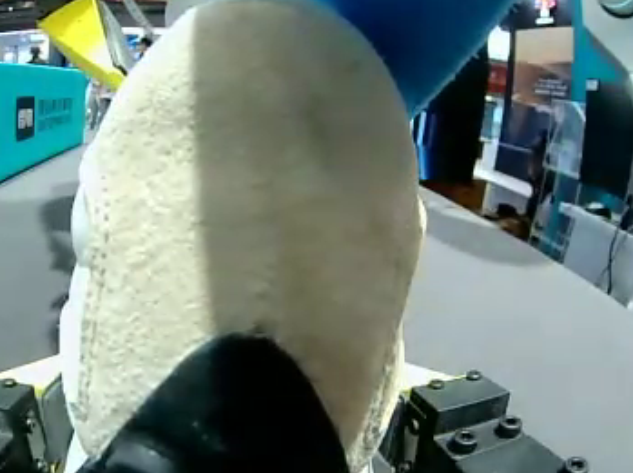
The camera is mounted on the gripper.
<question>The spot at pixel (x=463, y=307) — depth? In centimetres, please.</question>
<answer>24.1 cm</answer>
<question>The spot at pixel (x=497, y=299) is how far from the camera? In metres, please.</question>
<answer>0.258 m</answer>
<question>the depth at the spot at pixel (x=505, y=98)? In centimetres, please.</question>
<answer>466.1 cm</answer>
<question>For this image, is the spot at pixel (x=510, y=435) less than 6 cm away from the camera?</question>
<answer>No</answer>
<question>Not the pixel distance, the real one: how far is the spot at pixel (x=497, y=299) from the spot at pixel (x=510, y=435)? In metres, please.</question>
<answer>0.200 m</answer>
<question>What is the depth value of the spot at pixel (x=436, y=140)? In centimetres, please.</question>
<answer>261.2 cm</answer>
